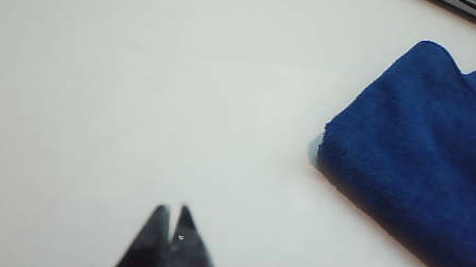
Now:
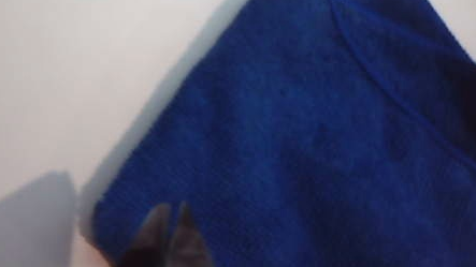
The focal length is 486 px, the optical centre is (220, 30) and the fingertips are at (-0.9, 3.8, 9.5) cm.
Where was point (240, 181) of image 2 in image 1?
[407, 131]
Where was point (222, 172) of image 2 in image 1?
[394, 122]
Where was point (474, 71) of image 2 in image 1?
out of view
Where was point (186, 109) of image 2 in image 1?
[368, 95]
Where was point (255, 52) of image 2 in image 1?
[406, 71]
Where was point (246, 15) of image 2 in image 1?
[397, 61]
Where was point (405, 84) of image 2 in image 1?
out of view
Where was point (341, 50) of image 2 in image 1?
[466, 90]
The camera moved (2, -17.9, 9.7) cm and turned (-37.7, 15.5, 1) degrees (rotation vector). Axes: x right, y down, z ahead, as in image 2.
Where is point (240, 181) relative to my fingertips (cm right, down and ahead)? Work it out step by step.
Same point in image 1: (407, 131)
Lens distortion: small
Corrected for the turn = (407, 131) rotated by (37.7, -15.5, -1) degrees = (271, -207)
Parallax in y = -207 - 181 = -388 px
Pixels from centre = -207 - 30 = -237 px
Depth = (focal length * move down - pixels from centre * move ahead) / parallax = (486 * (-17.9) - (-237) * 9.7) / (-388) = (-8699.4 - (-2298.9)) / (-388) = -6400.5 / (-388) = 16.5 cm
Right of the camera = (x - centre x) * depth / focal length = (240 - 220) * 16.5 / 486 = 0.7 cm
Down from the camera = (y - centre y) * depth / focal length = (181 - 30) * 16.5 / 486 = 5.1 cm
From the fingertips = (right, down, depth) - fingertips = (0.7, 5.1, 16.5) - (-0.9, 3.8, 9.5) = (1.6, 1.3, 7.0) cm
If I closed now, would that point be between the fingertips? no
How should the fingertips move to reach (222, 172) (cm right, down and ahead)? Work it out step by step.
Same point in image 1: (394, 122)
Lens distortion: small
Corrected for the turn = (394, 122) rotated by (37.7, -15.5, -1) degrees = (260, -217)
Parallax in y = -217 - 172 = -389 px
Pixels from centre = -217 - 30 = -247 px
Depth = (focal length * move down - pixels from centre * move ahead) / parallax = (486 * (-17.9) - (-247) * 9.7) / (-389) = (-8699.4 - (-2395.9)) / (-389) = -6303.5 / (-389) = 16.2 cm
Right of the camera = (x - centre x) * depth / focal length = (222 - 220) * 16.2 / 486 = 0.1 cm
Down from the camera = (y - centre y) * depth / focal length = (172 - 30) * 16.2 / 486 = 4.7 cm
From the fingertips = (right, down, depth) - fingertips = (0.1, 4.7, 16.2) - (-0.9, 3.8, 9.5) = (1.0, 0.9, 6.7) cm
If I closed now, would that point be between the fingertips? no
